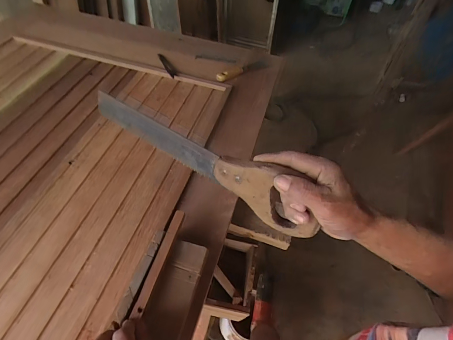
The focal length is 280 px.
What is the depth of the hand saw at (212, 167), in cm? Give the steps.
Edges: (99, 110), (314, 217)
Real size ≈ 32.8 cm
Size in the image = √((314 − 99)² + (217 − 110)²) = 240 px
Distance = focal length × real size / size in the image = 280 × 32.8 / 240 = 38.3 cm
